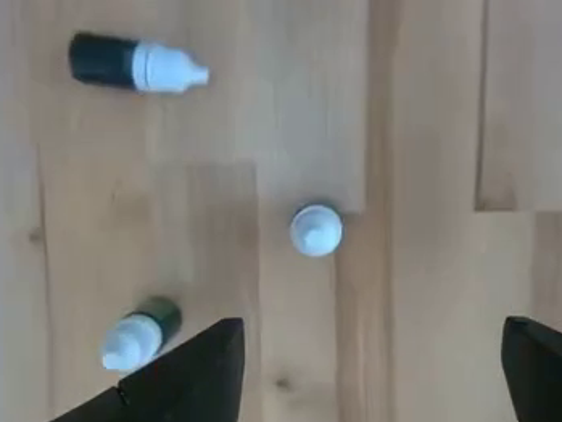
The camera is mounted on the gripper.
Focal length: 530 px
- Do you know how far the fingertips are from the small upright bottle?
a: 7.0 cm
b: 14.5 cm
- a
